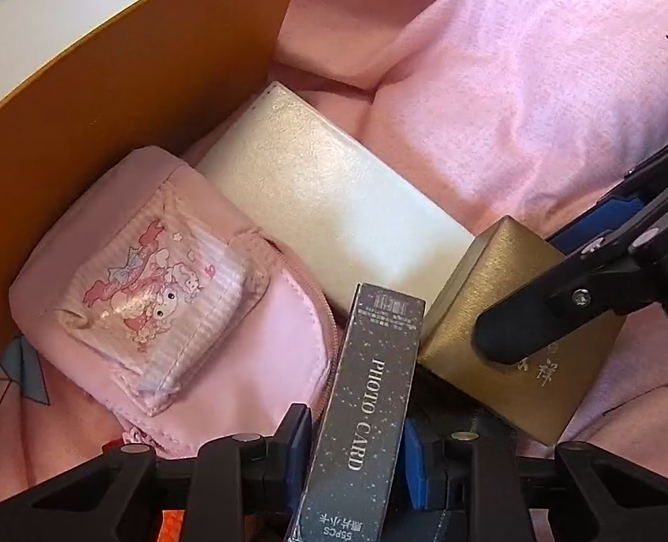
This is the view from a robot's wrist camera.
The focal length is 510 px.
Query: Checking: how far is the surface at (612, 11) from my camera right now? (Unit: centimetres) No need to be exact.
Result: 19
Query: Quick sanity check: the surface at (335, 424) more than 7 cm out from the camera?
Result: yes
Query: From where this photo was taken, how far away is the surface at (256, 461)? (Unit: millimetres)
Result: 101
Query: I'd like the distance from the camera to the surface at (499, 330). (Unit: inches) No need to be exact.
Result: 6
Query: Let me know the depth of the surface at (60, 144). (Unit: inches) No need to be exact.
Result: 5
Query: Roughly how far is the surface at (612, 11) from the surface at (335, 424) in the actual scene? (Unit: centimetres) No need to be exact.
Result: 22
